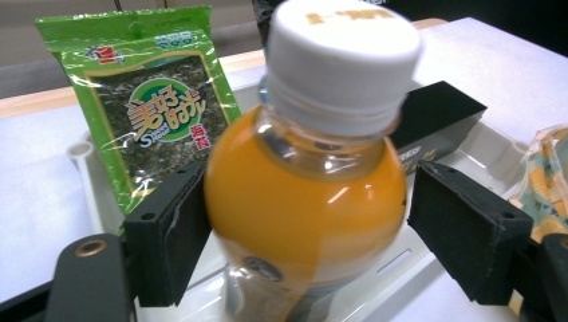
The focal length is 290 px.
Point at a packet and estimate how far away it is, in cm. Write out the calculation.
Position in the image: (137, 57)
Endpoints: (84, 115), (216, 55)
Span in the image = √((216 − 84)² + (115 − 55)²) = 145 px
Real span ≈ 10.7 cm
Distance from the camera = focal length × real span / span in the image = 290 × 10.7 / 145 = 21.4 cm
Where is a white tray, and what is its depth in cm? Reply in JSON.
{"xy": [485, 157], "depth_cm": 27.6}
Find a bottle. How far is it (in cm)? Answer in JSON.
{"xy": [306, 184], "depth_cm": 6.2}
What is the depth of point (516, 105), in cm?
37.4
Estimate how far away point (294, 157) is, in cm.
6.3
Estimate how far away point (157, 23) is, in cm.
22.1
